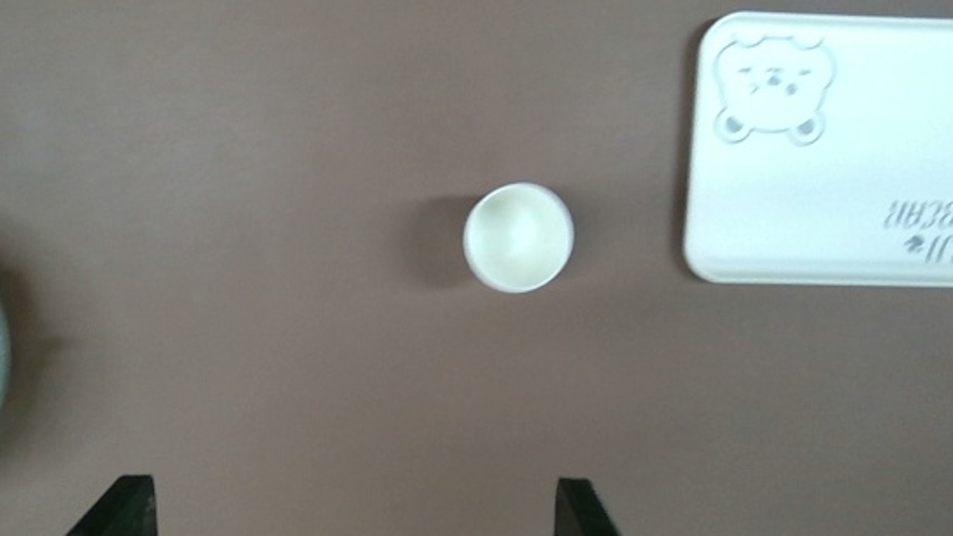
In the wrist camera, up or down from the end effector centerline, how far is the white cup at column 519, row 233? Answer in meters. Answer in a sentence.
Moving 0.047 m up aligns it.

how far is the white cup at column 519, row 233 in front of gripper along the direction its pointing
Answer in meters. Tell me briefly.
Roughly 0.412 m ahead of the tips.

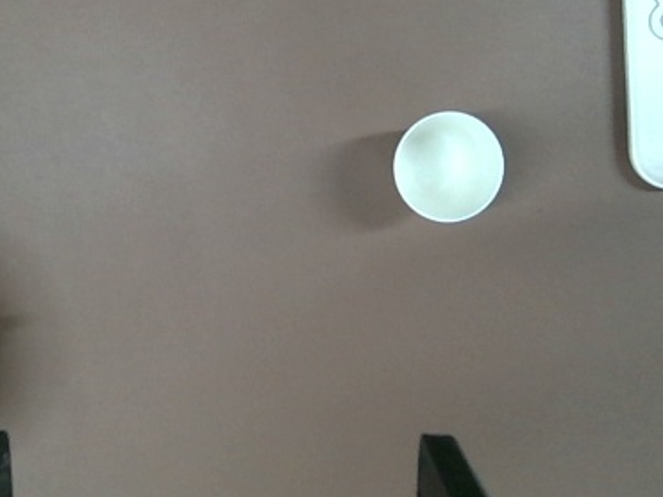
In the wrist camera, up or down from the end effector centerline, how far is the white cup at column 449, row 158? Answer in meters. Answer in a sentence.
Moving 0.069 m up aligns it.

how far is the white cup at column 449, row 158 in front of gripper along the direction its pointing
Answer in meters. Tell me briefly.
Roughly 0.408 m ahead of the tips.

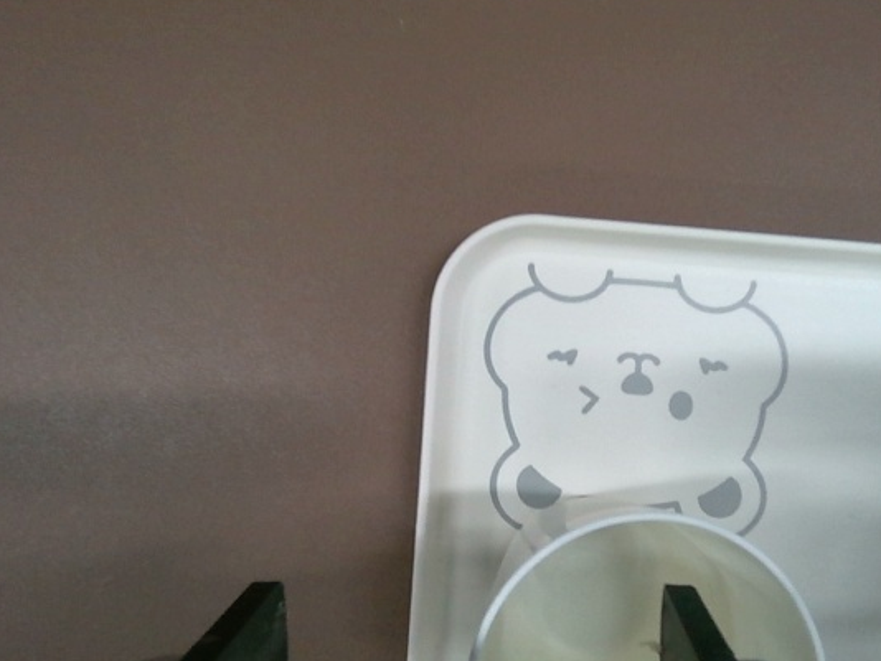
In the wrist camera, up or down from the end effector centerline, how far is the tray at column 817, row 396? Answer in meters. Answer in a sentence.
Moving 0.051 m up aligns it.

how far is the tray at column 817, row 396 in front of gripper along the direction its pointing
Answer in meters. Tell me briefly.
Roughly 0.061 m ahead of the tips.

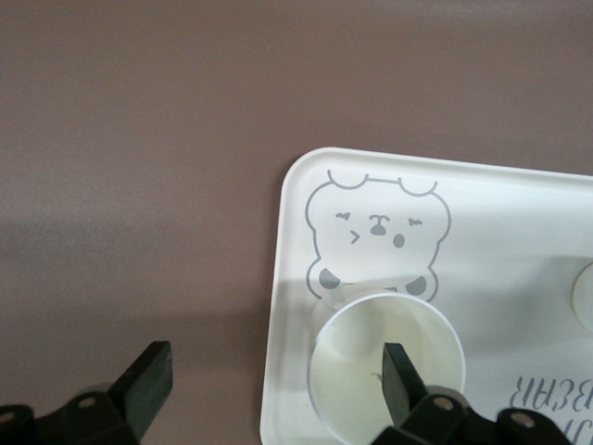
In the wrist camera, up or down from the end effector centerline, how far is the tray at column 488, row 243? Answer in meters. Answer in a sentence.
Moving 0.042 m up aligns it.

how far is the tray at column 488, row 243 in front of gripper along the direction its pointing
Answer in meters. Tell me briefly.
Roughly 0.098 m ahead of the tips.

